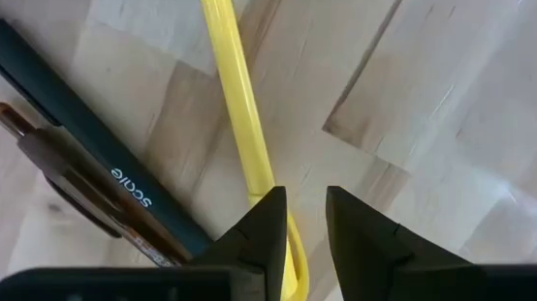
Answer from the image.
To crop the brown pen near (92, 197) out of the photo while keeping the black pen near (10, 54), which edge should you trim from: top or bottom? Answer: bottom
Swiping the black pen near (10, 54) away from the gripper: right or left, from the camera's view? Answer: left
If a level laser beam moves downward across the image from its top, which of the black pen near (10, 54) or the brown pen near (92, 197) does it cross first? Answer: the black pen
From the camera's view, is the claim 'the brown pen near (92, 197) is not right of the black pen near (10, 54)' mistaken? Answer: yes
